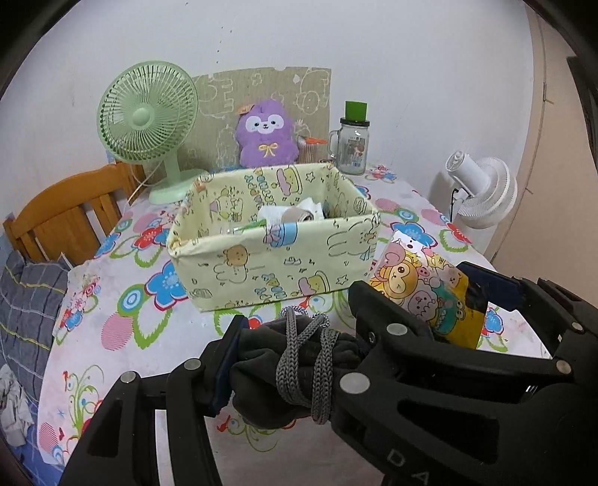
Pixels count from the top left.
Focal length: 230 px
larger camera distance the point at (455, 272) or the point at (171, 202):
The point at (171, 202)
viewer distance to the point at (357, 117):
451 millimeters
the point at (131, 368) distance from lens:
177 millimeters
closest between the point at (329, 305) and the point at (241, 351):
The point at (241, 351)
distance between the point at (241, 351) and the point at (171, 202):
479 millimeters
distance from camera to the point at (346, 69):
470 millimeters
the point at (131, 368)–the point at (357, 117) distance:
616 millimeters
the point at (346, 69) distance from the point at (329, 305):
637 millimeters
